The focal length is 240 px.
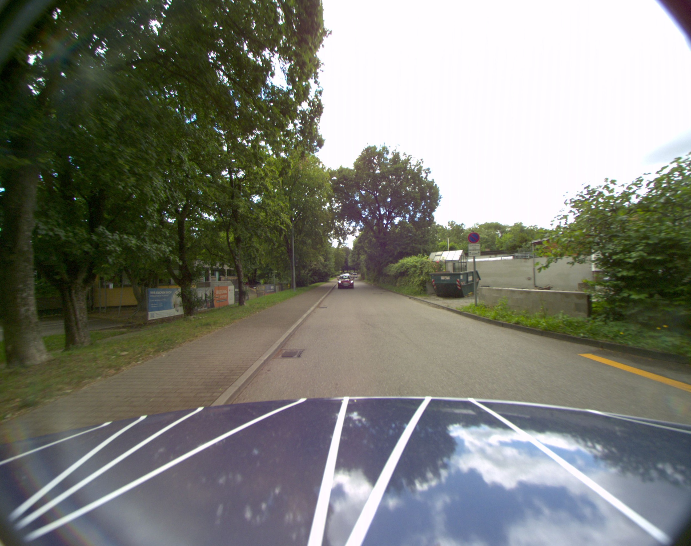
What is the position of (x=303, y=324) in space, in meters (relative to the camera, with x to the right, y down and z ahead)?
(-1.47, 1.64, 8.17)

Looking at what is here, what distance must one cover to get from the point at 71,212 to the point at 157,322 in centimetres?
1063

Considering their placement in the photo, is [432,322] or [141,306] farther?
[141,306]

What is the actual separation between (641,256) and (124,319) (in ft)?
68.5

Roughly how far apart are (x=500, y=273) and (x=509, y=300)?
33.9 ft

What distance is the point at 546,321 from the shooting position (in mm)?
6527

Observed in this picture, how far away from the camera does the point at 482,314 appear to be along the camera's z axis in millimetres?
8127

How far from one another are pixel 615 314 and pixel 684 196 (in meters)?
2.70

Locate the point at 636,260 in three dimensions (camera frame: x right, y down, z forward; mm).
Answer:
(5661, -303, 4743)

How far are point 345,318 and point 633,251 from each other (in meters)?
7.64

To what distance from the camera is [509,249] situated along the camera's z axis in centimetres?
2625

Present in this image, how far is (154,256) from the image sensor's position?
622cm

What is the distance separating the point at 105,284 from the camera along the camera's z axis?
234 inches

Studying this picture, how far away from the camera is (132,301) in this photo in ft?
57.4

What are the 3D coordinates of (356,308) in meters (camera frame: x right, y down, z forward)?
(0.49, 1.64, 12.09)

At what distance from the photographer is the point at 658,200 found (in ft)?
15.4

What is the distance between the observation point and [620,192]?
17.2ft

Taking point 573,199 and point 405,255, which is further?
point 405,255

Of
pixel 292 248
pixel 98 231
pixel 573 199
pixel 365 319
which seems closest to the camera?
pixel 98 231

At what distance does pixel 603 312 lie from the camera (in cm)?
544

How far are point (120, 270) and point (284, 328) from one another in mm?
4276

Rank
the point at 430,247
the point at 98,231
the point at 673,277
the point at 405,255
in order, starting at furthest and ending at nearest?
the point at 405,255, the point at 430,247, the point at 98,231, the point at 673,277

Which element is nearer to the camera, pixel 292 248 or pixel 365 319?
pixel 365 319
